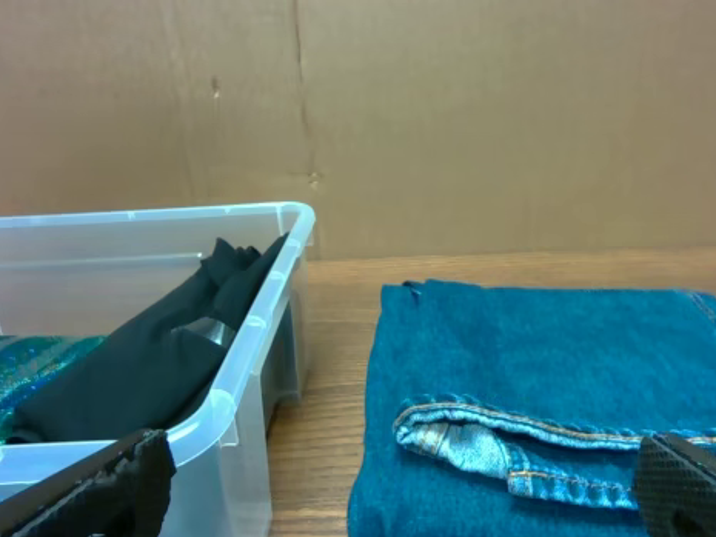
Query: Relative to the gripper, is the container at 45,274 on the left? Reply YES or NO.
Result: YES
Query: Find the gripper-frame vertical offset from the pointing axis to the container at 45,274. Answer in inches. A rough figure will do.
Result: 4 inches down
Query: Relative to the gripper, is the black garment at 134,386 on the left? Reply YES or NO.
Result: YES
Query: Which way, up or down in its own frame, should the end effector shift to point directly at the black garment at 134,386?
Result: down
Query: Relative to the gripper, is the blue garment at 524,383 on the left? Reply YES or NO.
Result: NO
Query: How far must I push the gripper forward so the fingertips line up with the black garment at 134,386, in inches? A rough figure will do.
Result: 6 inches
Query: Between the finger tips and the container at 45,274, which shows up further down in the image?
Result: the finger tips
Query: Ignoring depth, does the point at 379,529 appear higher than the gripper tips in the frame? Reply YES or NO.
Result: NO
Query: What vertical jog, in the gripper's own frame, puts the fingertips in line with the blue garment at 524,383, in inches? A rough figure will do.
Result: 5 inches down
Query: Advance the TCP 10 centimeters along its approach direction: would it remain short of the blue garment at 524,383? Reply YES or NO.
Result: YES
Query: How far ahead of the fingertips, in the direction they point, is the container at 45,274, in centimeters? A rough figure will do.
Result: 31 centimeters
